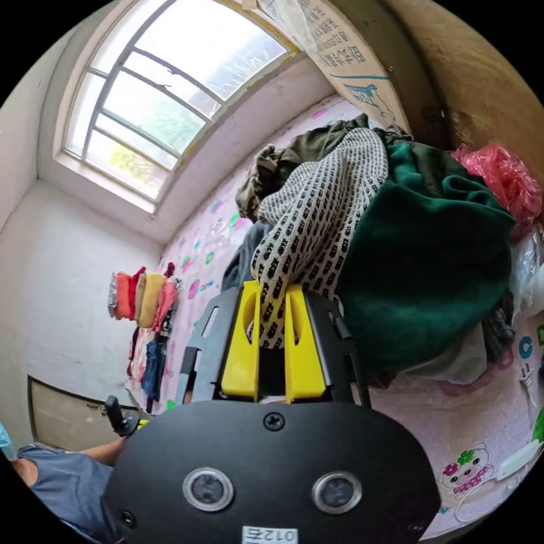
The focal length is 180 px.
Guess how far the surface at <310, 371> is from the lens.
About 2.5 in from the camera.

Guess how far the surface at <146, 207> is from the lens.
About 106.9 in from the camera.

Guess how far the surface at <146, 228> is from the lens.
About 119.8 in from the camera.

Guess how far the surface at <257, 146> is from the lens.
About 77.4 in from the camera.

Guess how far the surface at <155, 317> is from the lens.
About 56.4 in from the camera.

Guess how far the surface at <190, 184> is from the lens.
About 94.1 in from the camera.

